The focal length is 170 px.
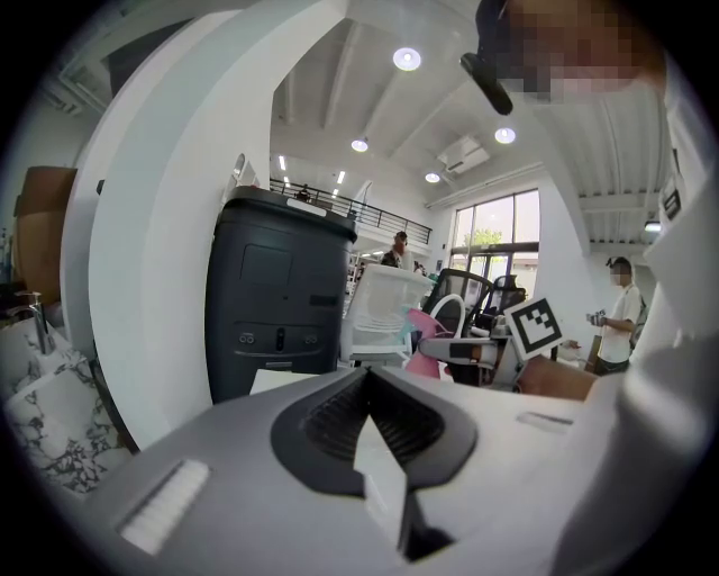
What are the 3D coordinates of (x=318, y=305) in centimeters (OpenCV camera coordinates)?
(-17.1, 6.7, 62.4)

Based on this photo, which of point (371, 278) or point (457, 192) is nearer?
point (371, 278)

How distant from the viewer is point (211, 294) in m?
0.429

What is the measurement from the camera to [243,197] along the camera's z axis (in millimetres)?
390

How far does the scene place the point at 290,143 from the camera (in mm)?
4002

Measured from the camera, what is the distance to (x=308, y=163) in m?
4.645

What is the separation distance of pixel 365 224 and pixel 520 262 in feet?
16.071

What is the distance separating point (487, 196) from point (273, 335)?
6344 millimetres

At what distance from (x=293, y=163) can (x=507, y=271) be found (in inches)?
288.86

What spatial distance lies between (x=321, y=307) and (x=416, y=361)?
0.463 meters

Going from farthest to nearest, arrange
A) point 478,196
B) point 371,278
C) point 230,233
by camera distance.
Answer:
point 478,196
point 371,278
point 230,233

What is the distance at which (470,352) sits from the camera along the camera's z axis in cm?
19.0

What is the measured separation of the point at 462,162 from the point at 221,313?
5.735 m

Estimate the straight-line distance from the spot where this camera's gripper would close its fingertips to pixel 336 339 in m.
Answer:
0.655

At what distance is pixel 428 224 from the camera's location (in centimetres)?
641.8

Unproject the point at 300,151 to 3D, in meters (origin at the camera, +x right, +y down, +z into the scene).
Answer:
(-1.965, -4.251, 4.238)

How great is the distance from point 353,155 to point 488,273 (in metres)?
5.749

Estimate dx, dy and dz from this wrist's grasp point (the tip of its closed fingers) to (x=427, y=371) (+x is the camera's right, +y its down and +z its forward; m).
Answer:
(0.087, 0.072, 0.119)

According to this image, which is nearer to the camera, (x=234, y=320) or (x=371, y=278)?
(x=234, y=320)

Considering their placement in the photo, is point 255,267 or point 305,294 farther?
point 305,294

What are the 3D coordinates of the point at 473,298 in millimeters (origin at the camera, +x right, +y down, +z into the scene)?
(761, 75, 1053)

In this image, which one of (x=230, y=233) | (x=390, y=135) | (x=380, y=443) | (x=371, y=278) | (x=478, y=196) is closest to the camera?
(x=380, y=443)

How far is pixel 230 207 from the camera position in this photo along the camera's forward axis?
43.0 centimetres

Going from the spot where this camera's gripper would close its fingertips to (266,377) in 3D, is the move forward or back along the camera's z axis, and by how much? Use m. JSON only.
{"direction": "forward", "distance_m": 0.288}

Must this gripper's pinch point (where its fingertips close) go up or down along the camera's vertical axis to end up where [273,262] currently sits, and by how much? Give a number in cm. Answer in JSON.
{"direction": "up", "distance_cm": 13.5}

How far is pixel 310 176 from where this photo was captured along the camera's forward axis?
4891mm

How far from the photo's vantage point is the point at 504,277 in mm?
1465
